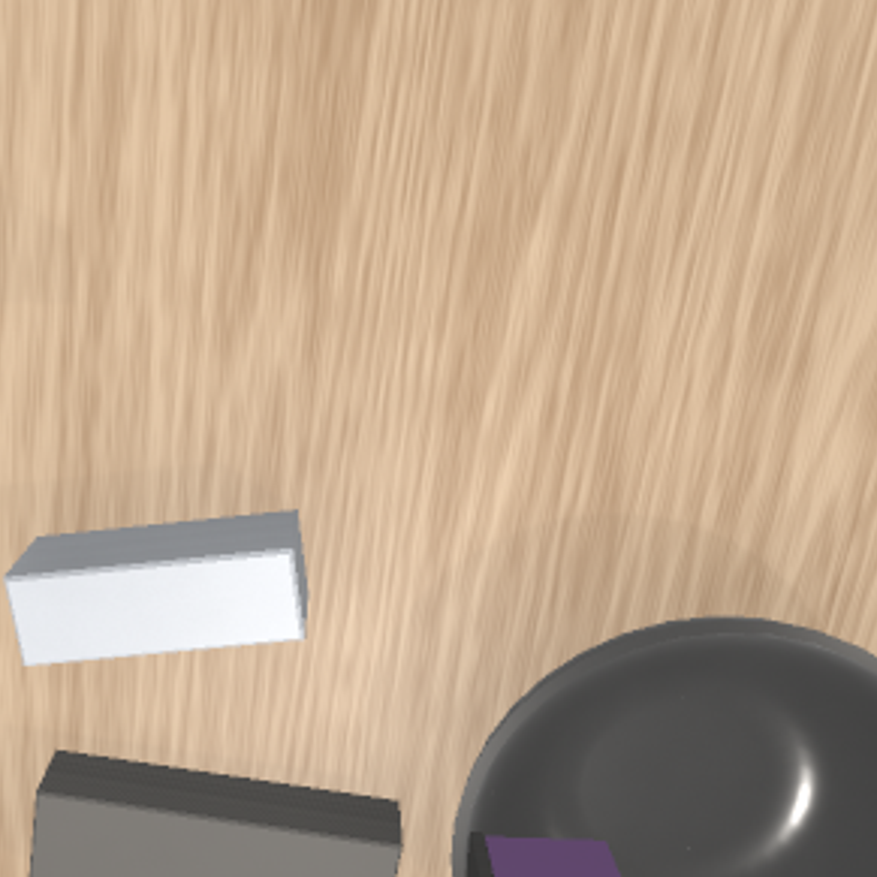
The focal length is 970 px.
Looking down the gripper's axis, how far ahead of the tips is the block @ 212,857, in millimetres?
102 millimetres

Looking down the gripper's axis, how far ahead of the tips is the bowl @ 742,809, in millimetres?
115 millimetres

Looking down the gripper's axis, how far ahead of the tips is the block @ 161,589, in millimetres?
94 millimetres

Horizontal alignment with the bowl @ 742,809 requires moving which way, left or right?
Right

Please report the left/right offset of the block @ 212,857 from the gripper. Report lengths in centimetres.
1.5 centimetres left

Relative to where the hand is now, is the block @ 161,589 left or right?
Left

